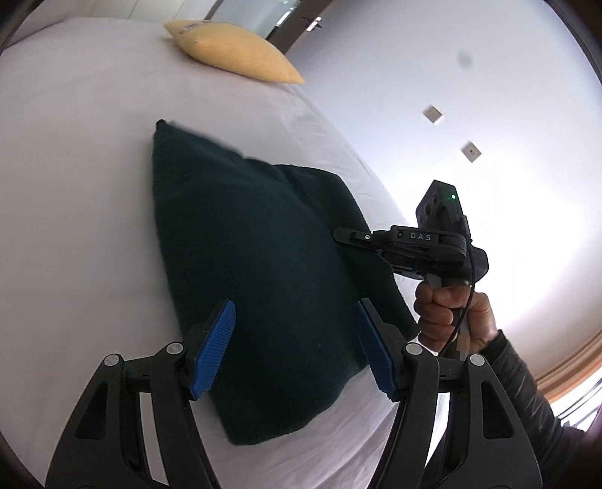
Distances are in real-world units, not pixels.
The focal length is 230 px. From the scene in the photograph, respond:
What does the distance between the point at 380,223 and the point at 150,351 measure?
44.8cm

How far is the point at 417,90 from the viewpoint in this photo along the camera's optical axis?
1309mm

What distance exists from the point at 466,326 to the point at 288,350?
181 mm

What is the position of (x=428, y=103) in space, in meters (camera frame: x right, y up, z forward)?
(0.995, 1.038, 1.284)

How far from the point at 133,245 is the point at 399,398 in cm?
20.0

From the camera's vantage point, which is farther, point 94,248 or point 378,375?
point 94,248

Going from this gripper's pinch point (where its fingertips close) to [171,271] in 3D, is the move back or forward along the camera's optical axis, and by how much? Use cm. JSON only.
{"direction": "forward", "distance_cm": 2.9}

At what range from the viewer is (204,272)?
159 mm

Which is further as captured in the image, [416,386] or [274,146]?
[274,146]

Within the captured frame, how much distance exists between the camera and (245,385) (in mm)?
134

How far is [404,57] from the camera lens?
1.30 m

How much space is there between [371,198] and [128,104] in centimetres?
51.1

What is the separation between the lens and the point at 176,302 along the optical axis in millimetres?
151

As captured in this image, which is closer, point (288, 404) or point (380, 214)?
point (288, 404)

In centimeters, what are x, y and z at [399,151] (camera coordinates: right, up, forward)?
(77.4, 68.4, 150.2)

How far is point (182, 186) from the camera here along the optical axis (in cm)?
18.6

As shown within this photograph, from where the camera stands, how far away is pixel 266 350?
14.9 cm

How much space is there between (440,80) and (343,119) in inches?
35.81

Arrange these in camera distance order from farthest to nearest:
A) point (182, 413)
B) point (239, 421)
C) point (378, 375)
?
point (239, 421) → point (378, 375) → point (182, 413)

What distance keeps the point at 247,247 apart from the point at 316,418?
15.5 cm

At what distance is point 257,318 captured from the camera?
0.516ft

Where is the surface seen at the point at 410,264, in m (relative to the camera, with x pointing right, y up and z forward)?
(0.119, -0.022, 0.218)

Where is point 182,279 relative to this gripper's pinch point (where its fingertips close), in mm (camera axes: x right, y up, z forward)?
(-82, 8, 26)

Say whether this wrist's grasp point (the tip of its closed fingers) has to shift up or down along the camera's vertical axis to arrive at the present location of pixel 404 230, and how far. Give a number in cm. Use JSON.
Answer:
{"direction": "up", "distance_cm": 4.7}

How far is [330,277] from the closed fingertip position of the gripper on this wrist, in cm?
9.7

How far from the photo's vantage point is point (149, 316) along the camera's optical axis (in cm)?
13.8

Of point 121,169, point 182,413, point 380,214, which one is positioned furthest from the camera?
point 380,214
